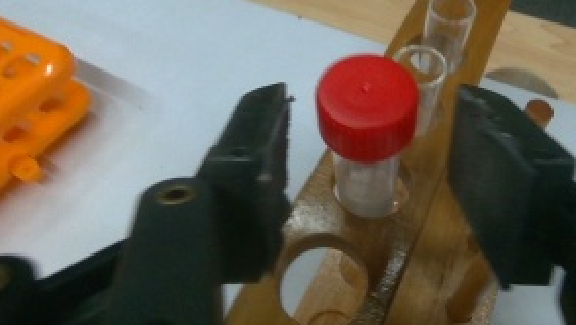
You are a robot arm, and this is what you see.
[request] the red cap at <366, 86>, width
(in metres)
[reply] 0.019 m
